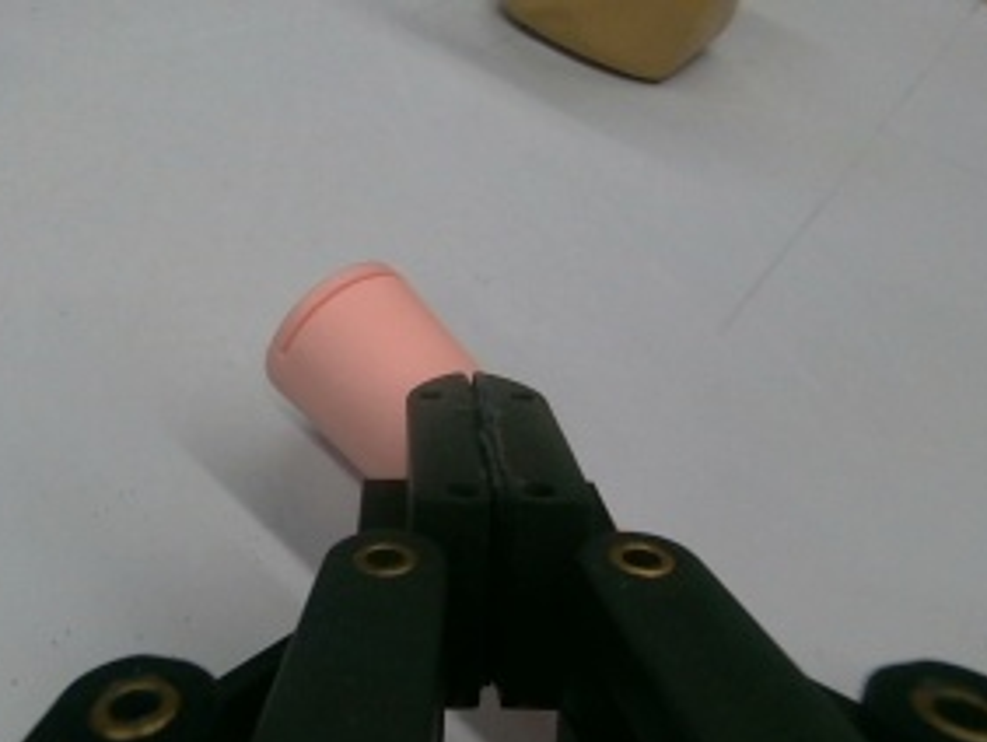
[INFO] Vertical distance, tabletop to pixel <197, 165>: 0.0 cm
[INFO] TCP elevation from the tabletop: 3.4 cm
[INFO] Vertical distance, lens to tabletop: 12.6 cm
